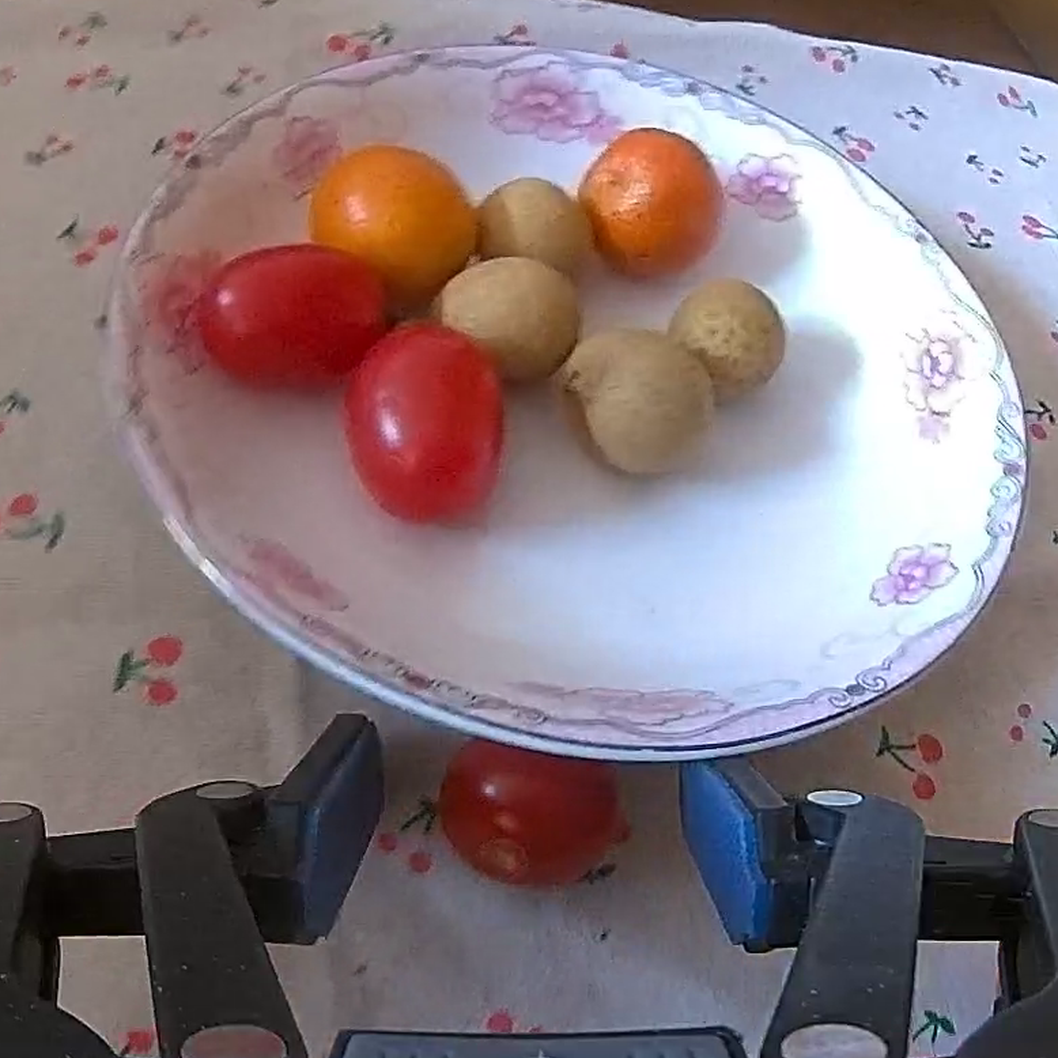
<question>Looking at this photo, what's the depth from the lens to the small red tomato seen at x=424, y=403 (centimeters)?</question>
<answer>17.4 centimeters</answer>
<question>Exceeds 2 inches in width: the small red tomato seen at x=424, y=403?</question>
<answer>no</answer>
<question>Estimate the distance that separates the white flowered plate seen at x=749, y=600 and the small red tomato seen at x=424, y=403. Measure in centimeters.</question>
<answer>7.2 centimeters</answer>
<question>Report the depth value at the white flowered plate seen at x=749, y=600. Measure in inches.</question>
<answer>7.6 inches</answer>
